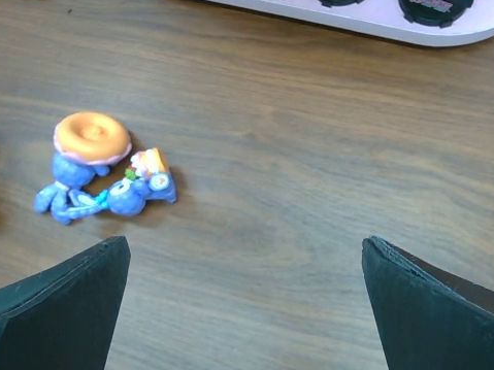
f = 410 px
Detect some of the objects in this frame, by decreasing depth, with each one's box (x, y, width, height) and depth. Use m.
blue toy figurine: [34, 112, 98, 109], 0.322 m
blue toy figurine: [52, 148, 125, 76], 0.317 m

